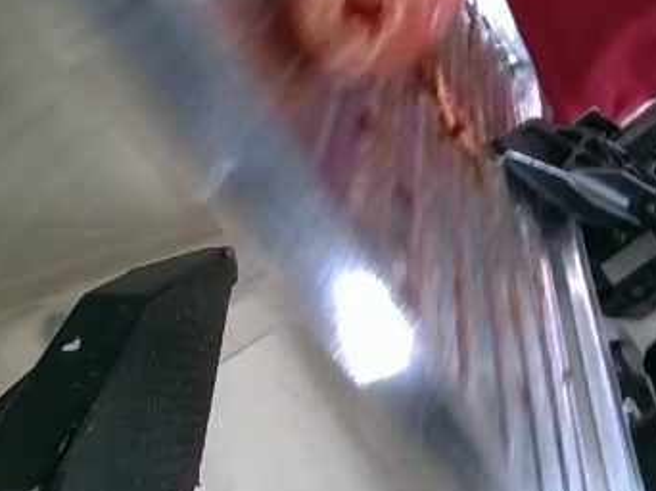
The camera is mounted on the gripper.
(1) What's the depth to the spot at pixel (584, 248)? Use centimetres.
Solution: Approximately 22.1 centimetres.
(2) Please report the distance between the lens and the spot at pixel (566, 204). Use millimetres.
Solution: Approximately 206 millimetres.
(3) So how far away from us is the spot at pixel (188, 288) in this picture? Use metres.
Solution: The camera is 0.090 metres from the spot at pixel (188, 288).
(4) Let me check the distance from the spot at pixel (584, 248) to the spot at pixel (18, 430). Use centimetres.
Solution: 18.5 centimetres
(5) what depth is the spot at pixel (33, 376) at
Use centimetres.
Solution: Around 7.2 centimetres.
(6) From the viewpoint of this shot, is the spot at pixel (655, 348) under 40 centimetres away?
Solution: yes
